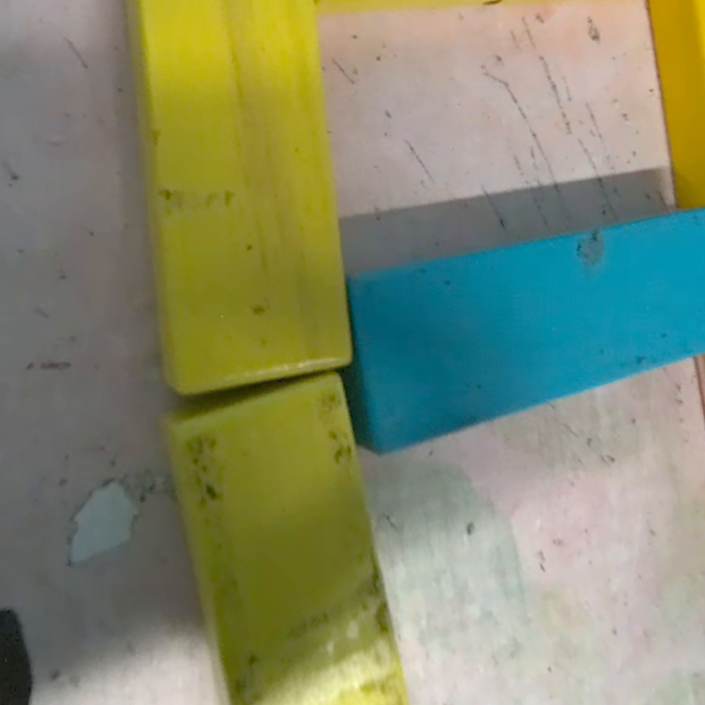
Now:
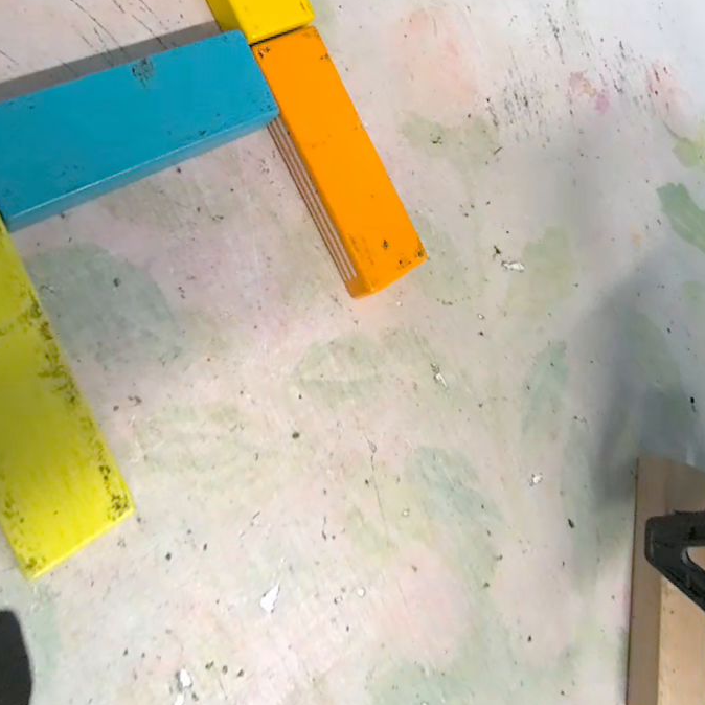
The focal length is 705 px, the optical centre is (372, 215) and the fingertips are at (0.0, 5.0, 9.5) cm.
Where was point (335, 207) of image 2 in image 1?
out of view
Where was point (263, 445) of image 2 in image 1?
out of view
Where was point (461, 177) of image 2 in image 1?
out of view
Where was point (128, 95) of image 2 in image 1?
[564, 284]
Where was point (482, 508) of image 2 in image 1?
out of view
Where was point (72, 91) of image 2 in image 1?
[500, 266]
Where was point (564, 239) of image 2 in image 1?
out of view
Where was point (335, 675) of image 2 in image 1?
out of view
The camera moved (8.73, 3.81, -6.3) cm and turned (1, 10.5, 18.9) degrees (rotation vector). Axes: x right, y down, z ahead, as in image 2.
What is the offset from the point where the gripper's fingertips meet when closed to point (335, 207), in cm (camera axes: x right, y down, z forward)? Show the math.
In image 1: out of view, so can't triangulate
Depth by eye ≈ 23.6 cm
Right of the camera = (x − centre x) × depth / focal length = (335 − 372) × 23.6 / 705 = -1.2 cm
Down from the camera = (y − centre y) × depth / focal length = (207 − 215) × 23.6 / 705 = -0.3 cm
Offset = (right, down, depth) − fingertips = (-1.2, -0.3, 23.6) − (0.0, 5.0, 9.5) = (-1.2, -5.3, 14.1) cm
If I closed now, would that point be between the fingertips? no
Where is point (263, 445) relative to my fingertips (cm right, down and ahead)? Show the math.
In image 1: out of view, so can't triangulate
Depth by eye ≈ 21.9 cm
Right of the camera ≈ -3.4 cm
Down from the camera ≈ 6.6 cm
Offset = (right, down, depth) − fingertips = (-3.4, 6.6, 21.9) − (0.0, 5.0, 9.5) = (-3.4, 1.6, 12.4) cm
If I closed now, would that point be between the fingertips? no
